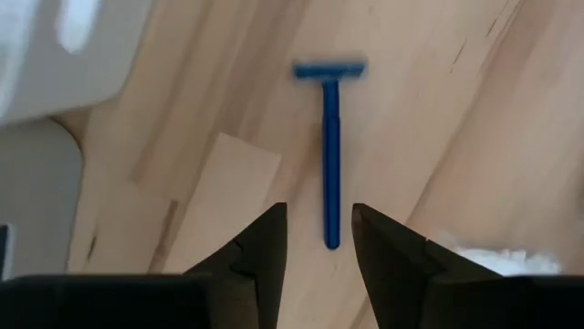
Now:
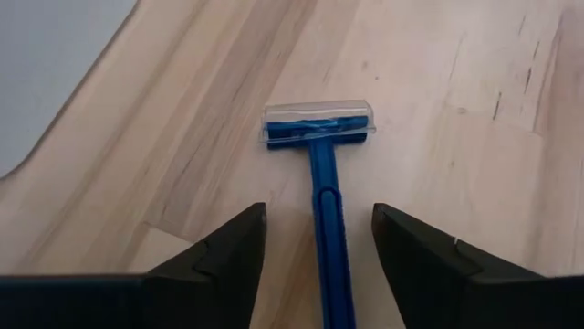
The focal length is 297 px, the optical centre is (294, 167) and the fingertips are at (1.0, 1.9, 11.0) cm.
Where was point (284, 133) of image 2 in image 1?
[307, 74]
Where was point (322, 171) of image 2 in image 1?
[330, 104]
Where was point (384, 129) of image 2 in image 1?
[377, 65]
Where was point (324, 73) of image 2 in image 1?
[339, 10]
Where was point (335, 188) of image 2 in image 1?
[337, 116]
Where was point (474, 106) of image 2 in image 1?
[445, 48]
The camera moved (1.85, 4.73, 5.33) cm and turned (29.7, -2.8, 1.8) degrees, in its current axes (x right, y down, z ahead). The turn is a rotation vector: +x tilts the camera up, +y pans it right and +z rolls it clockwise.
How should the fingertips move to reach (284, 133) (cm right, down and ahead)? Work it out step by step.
Match in image 1: (307, 74)
Lens distortion: small
With the camera's turn undone = (307, 74) rotated by (-29.7, 2.8, -1.8) degrees = (321, 231)
Parallax in y = 231 - 133 = 98 px
Pixels from centre = 231 - 167 = 64 px
Depth = (focal length * move down - pixels from centre * move ahead) / parallax = (297 * 4.73 - 64 * 5.33) / 98 = (1404.81 - 341.12) / 98 = 1063.69 / 98 = 10.9 cm
Right of the camera = (x - centre x) * depth / focal length = (284 - 294) * 10.9 / 297 = -0.4 cm
Down from the camera = (y - centre y) * depth / focal length = (133 - 167) * 10.9 / 297 = -1.2 cm
Offset = (right, down, depth) - fingertips = (-0.4, -1.2, 10.9) - (1.0, 1.9, 11.0) = (-1.4, -3.1, -0.1) cm
Would the fingertips close on that exact spot? no
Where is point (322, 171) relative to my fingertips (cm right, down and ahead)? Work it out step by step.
Match in image 1: (330, 104)
Lens distortion: small
With the camera's turn undone = (330, 104) rotated by (-29.7, 2.8, -1.8) degrees = (347, 261)
Parallax in y = 261 - 171 = 90 px
Pixels from centre = 261 - 167 = 94 px
Depth = (focal length * move down - pixels from centre * move ahead) / parallax = (297 * 4.73 - 94 * 5.33) / 90 = (1404.81 - 501.02) / 90 = 903.79 / 90 = 10.0 cm
Right of the camera = (x - centre x) * depth / focal length = (322 - 294) * 10.0 / 297 = 0.9 cm
Down from the camera = (y - centre y) * depth / focal length = (171 - 167) * 10.0 / 297 = 0.1 cm
Offset = (right, down, depth) - fingertips = (0.9, 0.1, 10.0) - (1.0, 1.9, 11.0) = (-0.1, -1.8, -1.0) cm
Would the fingertips close on that exact spot? no
